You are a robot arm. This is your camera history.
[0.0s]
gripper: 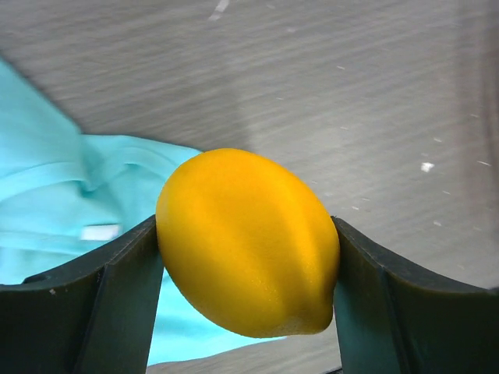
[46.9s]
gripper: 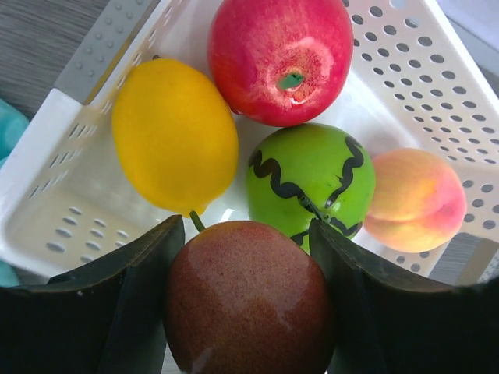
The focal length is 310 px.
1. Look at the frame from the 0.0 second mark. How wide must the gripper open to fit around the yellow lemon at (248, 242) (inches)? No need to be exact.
3in
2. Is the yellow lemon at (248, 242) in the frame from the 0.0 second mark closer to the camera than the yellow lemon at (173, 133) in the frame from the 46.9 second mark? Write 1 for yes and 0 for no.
1
